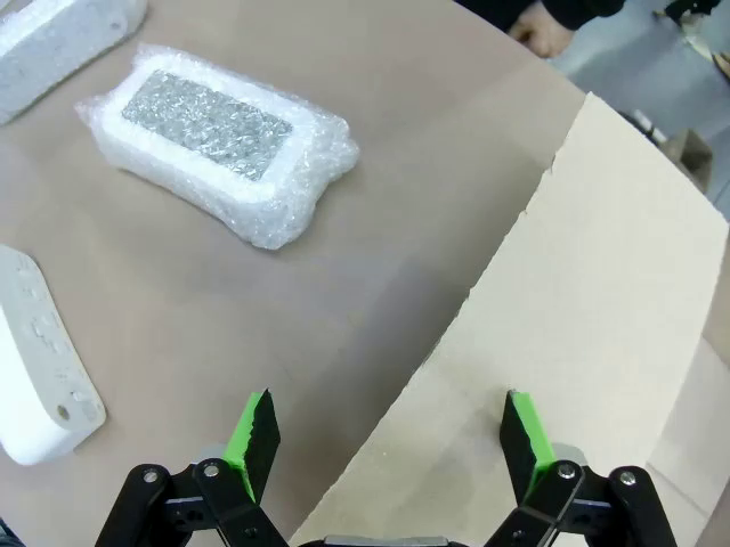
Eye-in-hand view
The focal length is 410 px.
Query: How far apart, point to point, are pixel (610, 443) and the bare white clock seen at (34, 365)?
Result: roughly 29.0 cm
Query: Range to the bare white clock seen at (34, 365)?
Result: roughly 17.4 cm
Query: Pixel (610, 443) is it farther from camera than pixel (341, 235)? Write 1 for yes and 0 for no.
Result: 0
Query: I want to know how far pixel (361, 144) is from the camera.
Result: roughly 27.5 cm
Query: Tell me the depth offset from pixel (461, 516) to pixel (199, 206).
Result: roughly 12.8 cm
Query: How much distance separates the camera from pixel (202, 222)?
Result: roughly 25.5 cm
